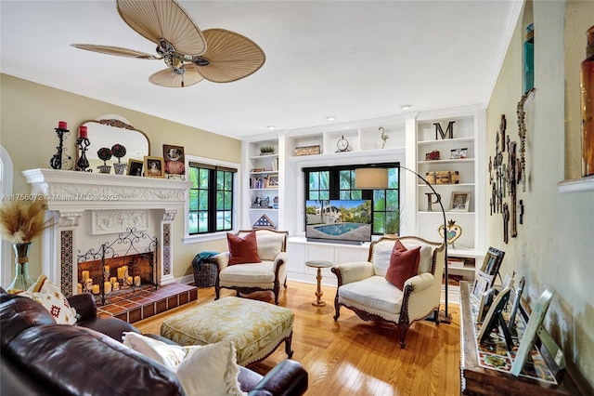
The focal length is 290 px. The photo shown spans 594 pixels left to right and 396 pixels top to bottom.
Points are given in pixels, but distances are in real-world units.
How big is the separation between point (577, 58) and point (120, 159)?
13.5 feet

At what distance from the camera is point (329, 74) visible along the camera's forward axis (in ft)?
9.40

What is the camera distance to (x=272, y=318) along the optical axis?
2.22m

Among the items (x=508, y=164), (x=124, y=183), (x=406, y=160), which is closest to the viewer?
(x=508, y=164)

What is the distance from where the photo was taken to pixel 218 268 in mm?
3785

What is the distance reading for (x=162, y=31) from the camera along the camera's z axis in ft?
5.11

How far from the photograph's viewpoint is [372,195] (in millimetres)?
4730

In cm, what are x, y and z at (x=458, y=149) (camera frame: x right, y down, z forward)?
(227, -69, 409)

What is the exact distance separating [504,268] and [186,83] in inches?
117

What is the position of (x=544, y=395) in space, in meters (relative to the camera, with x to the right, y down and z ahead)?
(0.77, 0.62, 0.91)

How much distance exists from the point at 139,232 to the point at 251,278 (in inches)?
64.6

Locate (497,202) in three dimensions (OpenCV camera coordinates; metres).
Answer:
(1.82, 0.04, 2.63)

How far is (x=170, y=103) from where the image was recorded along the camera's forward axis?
3.73 metres

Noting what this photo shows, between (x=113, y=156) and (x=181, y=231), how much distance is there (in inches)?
56.7

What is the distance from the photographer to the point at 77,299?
2154 mm

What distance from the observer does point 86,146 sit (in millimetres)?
3236

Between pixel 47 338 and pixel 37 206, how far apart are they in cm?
224

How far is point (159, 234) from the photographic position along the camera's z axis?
406 cm

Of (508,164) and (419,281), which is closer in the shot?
(508,164)

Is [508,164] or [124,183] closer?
[508,164]

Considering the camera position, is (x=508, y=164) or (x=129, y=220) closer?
(x=508, y=164)

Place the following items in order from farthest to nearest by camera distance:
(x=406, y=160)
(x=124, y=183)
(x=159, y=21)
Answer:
1. (x=406, y=160)
2. (x=124, y=183)
3. (x=159, y=21)

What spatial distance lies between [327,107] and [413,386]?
10.4 ft
